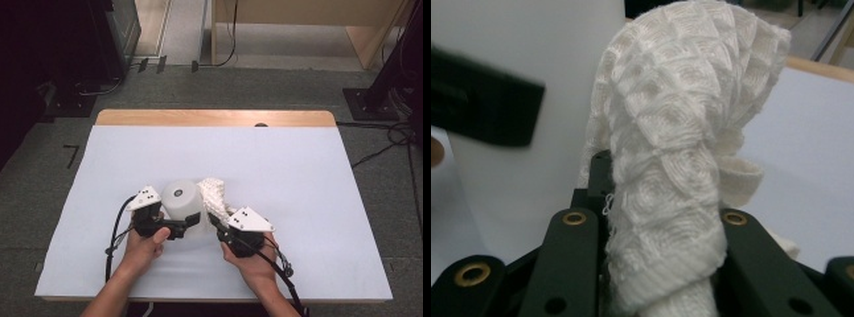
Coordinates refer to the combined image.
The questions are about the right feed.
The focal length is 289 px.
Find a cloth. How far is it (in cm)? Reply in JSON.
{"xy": [672, 172], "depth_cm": 6.2}
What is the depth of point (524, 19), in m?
0.092
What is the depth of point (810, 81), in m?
0.330
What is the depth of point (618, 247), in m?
0.066
